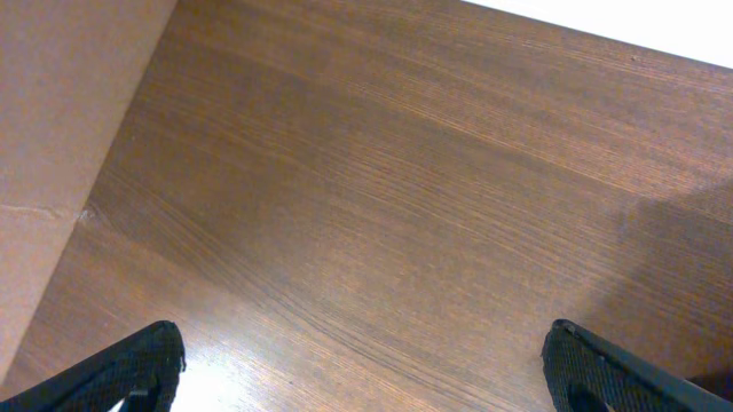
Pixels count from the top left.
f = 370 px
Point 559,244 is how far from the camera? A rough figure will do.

about 38 cm

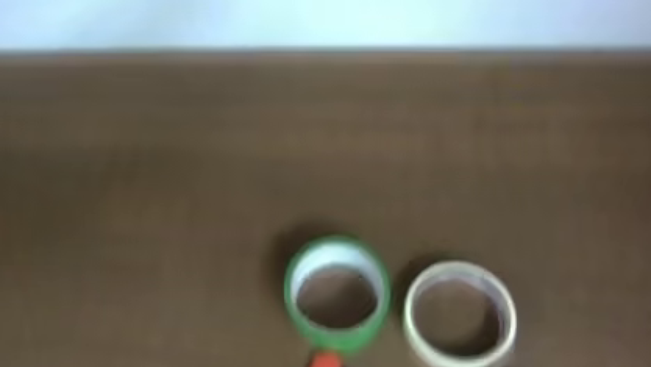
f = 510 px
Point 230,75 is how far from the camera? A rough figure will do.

about 61 cm

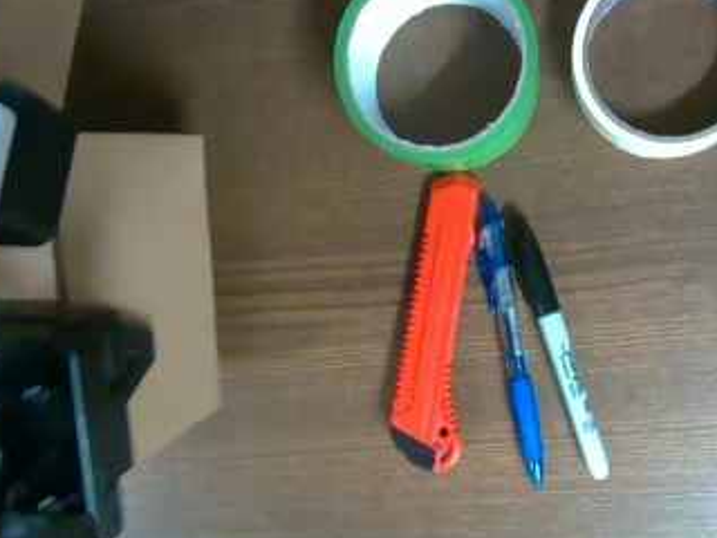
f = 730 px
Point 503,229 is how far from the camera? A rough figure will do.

about 36 cm

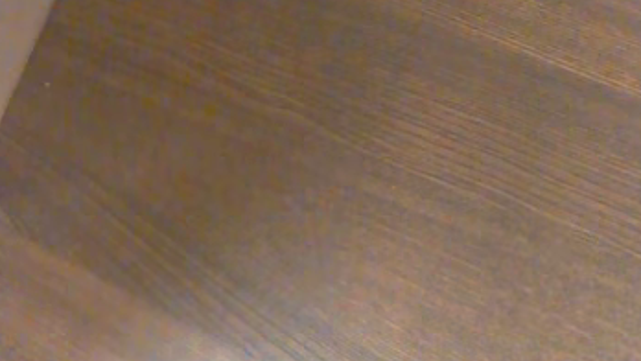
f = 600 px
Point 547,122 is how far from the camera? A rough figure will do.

about 39 cm

